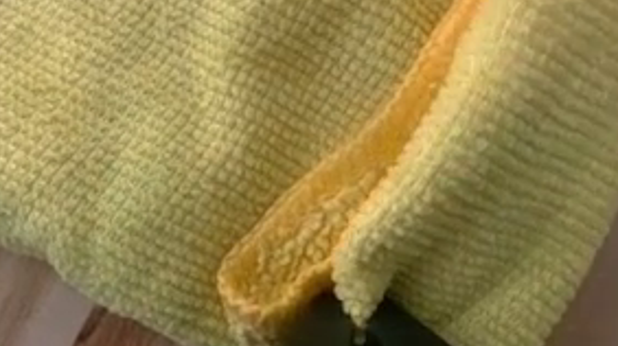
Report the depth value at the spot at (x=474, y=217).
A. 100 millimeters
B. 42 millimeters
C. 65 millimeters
A
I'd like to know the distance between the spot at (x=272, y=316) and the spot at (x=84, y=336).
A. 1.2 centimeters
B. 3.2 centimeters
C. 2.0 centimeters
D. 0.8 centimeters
B
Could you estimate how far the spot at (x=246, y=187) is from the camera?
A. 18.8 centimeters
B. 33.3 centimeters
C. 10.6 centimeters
C
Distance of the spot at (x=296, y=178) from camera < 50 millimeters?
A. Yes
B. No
B
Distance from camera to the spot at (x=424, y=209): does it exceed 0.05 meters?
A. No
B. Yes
B
